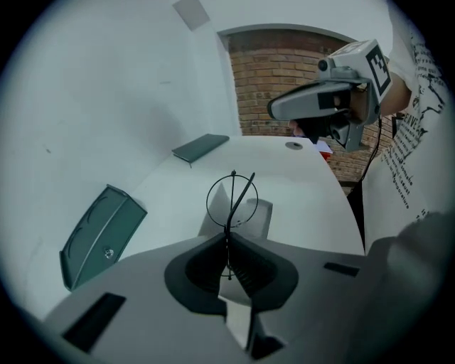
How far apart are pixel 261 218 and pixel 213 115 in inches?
31.68

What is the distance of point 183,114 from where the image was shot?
0.49 meters

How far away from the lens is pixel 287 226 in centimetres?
15.5

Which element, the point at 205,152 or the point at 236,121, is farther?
the point at 236,121

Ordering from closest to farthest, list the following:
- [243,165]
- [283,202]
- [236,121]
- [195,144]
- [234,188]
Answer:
[283,202]
[234,188]
[243,165]
[195,144]
[236,121]

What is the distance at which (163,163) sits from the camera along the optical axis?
407mm

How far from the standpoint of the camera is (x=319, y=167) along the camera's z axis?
23.9 centimetres

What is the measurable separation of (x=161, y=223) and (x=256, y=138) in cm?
44.9

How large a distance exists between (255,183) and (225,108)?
700 mm

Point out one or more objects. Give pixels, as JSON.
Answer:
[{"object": "glasses", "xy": [233, 200]}]

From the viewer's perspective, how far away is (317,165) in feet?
0.81

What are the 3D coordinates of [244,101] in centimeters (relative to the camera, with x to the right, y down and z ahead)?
(16.3, -68.2, 79.4)

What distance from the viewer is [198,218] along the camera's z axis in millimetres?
202

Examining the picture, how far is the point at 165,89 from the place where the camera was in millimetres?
346

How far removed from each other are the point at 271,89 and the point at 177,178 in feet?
3.09

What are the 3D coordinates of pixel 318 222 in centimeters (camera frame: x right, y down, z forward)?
(16.0, 7.0, 14.4)

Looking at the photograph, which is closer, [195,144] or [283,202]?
[283,202]

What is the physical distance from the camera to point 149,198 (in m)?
0.27
